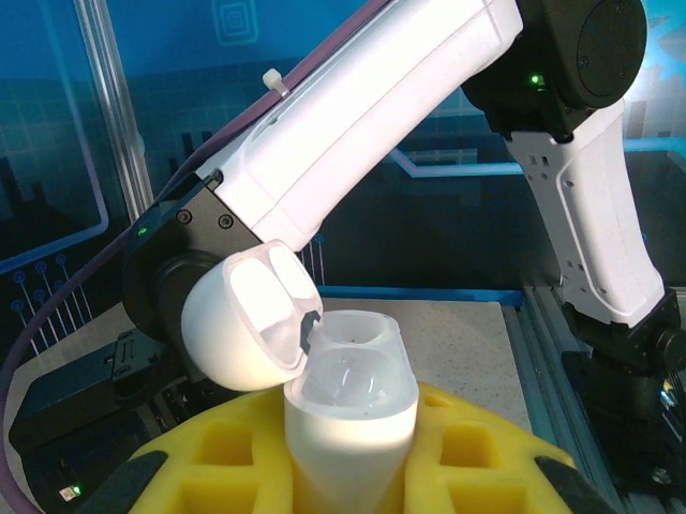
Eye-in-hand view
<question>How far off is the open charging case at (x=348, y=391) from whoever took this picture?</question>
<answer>61 mm.</answer>
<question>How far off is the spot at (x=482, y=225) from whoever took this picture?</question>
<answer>707 mm.</answer>
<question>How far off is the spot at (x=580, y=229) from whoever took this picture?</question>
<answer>308 mm.</answer>
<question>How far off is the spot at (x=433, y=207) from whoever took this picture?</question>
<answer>716 mm.</answer>
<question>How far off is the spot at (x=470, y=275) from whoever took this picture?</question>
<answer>742 mm.</answer>
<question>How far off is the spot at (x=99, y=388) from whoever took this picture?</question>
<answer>191 mm.</answer>
